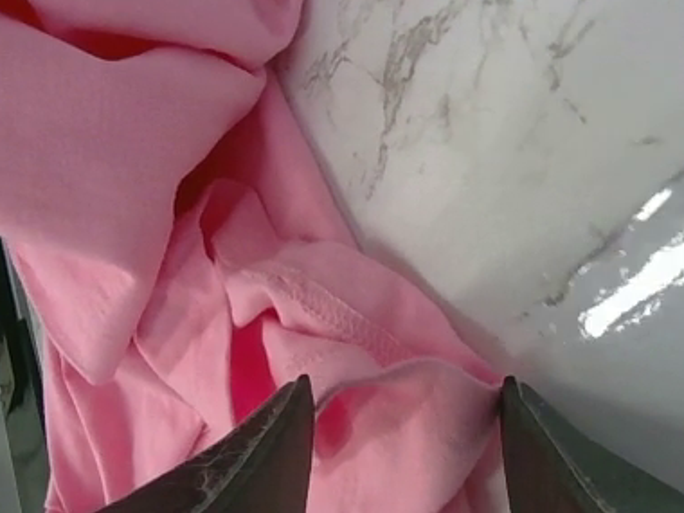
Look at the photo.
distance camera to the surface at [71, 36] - 19.4 cm
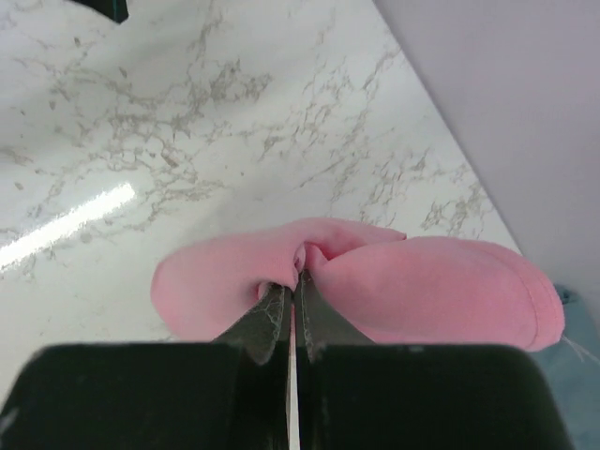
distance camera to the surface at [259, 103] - 50.8 cm
